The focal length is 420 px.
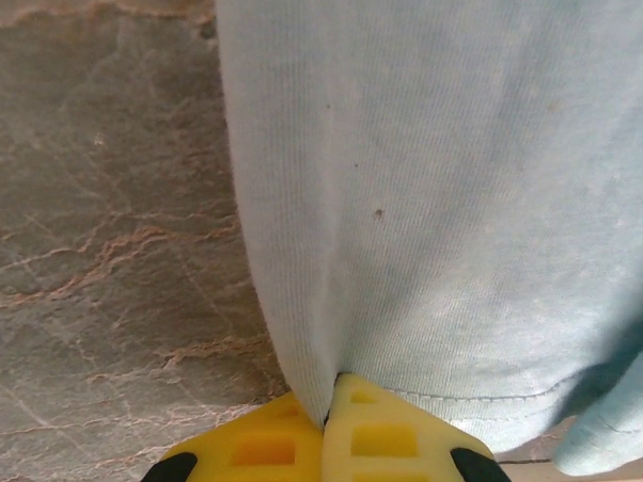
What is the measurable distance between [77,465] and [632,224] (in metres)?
0.14

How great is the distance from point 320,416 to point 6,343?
0.197 feet

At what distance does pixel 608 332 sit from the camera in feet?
0.33

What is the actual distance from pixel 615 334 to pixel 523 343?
0.082 feet

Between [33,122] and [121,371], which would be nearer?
[33,122]

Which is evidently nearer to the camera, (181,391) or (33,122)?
(33,122)

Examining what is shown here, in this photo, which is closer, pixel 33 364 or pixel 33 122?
pixel 33 122

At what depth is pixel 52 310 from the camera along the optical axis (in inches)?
2.92

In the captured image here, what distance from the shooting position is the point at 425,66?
0.06m

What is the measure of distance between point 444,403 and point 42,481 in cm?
10.5

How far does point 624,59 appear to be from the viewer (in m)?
0.07

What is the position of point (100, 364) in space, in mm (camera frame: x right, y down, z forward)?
(-45, 25, 84)

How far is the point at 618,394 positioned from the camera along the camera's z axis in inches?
4.17

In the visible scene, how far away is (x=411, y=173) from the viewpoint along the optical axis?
0.229 feet

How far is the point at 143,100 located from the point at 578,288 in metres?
0.09

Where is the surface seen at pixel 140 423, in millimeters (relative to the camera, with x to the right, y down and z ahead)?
(-43, 43, 97)

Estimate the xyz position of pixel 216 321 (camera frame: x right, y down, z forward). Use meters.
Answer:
(-0.020, 0.016, 0.081)

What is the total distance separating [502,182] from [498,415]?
0.07m

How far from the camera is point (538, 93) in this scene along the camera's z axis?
0.07m

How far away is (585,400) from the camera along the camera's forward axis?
0.11m

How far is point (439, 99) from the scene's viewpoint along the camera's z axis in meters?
0.06
